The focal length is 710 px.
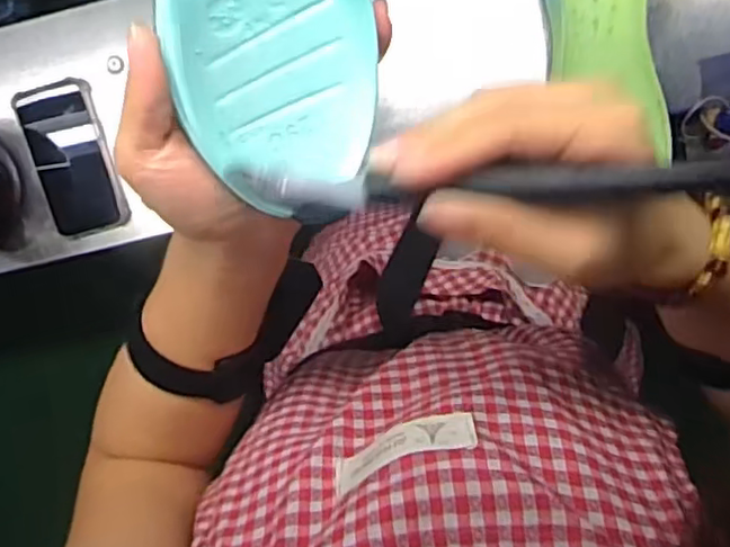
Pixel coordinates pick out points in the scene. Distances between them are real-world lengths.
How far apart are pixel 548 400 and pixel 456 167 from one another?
141mm

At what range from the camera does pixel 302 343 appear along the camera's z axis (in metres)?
0.58

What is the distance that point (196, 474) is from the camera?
0.41 metres

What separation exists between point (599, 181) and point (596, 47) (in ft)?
1.60

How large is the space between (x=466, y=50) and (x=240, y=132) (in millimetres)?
508

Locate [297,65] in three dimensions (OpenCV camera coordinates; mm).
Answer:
(-27, -82, 282)

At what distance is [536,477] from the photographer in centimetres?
29.0

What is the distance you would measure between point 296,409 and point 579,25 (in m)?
0.47

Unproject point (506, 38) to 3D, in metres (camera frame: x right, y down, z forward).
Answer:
(0.143, -0.238, 0.725)

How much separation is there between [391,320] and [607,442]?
238 mm

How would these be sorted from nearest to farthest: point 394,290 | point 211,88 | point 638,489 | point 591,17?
1. point 211,88
2. point 638,489
3. point 394,290
4. point 591,17

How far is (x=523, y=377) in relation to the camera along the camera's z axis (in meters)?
0.34

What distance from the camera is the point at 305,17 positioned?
10.70 inches

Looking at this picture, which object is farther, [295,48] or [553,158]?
[295,48]

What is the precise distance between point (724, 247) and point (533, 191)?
0.10 m

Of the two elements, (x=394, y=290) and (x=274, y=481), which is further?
(x=394, y=290)

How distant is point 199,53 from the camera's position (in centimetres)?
25.8

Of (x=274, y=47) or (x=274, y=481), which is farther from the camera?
(x=274, y=481)

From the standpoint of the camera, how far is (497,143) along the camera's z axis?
233 millimetres

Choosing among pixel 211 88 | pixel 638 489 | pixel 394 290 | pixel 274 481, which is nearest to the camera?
pixel 211 88

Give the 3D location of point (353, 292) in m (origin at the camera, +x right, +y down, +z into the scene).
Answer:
(-0.010, 0.015, 0.588)

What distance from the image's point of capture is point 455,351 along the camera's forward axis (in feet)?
1.28

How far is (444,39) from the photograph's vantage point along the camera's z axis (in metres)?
0.73
